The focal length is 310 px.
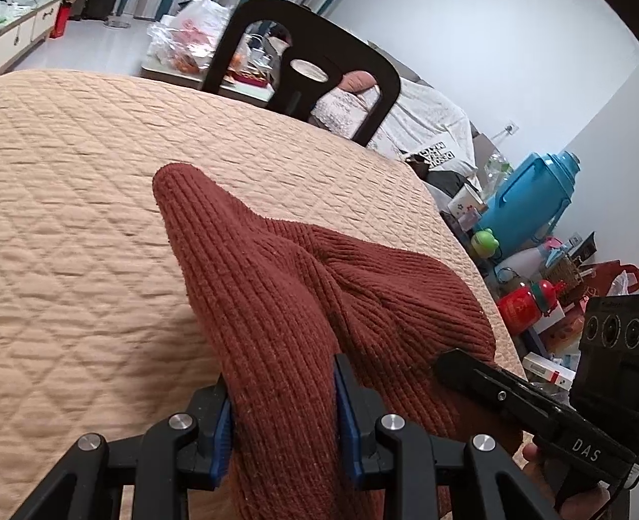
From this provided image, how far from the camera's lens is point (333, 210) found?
1.218 ft

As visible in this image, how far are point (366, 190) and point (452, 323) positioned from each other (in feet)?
1.10

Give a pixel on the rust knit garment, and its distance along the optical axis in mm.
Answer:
(289, 297), 112 mm

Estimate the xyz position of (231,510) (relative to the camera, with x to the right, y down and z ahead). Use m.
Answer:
(-0.045, 0.139, 0.127)

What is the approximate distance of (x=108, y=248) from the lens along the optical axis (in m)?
0.18

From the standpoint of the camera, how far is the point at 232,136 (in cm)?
34.5

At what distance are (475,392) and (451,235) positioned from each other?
1.643 feet

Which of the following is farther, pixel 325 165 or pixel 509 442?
pixel 325 165

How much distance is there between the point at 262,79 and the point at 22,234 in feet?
4.74

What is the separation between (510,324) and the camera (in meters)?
0.51

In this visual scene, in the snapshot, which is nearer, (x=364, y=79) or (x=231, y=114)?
(x=231, y=114)

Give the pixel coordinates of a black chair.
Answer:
(315, 73)

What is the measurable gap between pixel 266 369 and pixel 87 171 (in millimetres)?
230

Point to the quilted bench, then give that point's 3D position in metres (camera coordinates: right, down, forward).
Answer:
(35, 235), at (-0.188, -0.021, 0.143)

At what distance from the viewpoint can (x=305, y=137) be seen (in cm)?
45.6

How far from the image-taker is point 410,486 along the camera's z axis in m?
0.05

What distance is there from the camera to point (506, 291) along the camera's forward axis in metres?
0.62

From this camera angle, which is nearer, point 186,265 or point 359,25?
point 186,265

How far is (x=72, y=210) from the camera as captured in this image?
171mm

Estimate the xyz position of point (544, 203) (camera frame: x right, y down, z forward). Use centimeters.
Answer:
(56.1, -14.6, 61.7)
